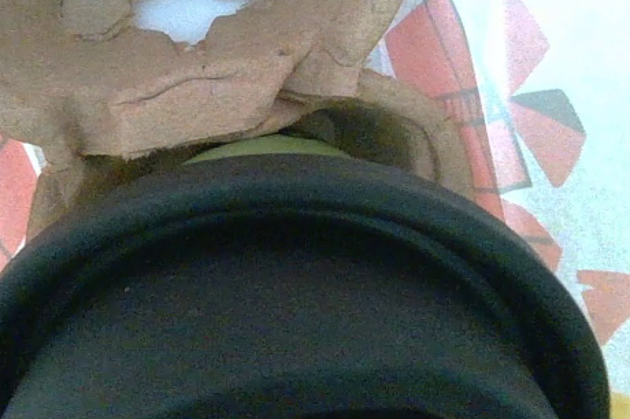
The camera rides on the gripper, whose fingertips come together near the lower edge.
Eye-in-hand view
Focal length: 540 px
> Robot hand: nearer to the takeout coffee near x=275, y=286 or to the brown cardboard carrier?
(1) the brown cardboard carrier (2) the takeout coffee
(2)
